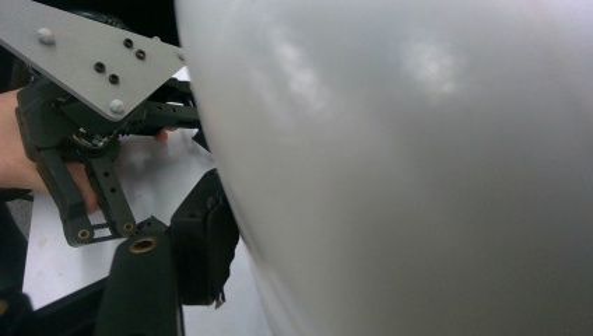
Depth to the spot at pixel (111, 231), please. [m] 0.182 m from the camera.
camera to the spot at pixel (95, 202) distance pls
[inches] Depth: 7.0 in.
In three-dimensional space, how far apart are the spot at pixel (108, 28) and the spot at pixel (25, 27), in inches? Straight line: 1.2 in.
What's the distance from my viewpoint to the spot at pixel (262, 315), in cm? The spot at pixel (262, 315) sits about 19.3 cm away.
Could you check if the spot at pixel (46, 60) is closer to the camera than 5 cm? nope
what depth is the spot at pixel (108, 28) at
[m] 0.147 m or so.
